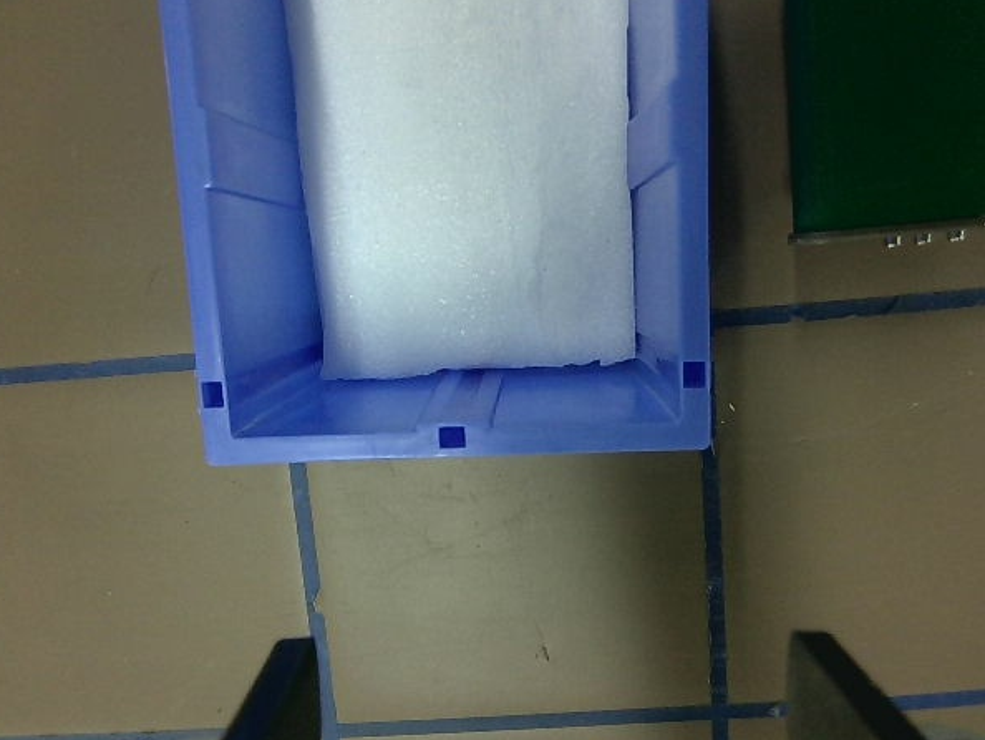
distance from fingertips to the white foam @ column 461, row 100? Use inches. About 11.8 in.
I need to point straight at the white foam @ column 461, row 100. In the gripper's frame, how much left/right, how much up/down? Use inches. Left 1.1 in and up 6.7 in.
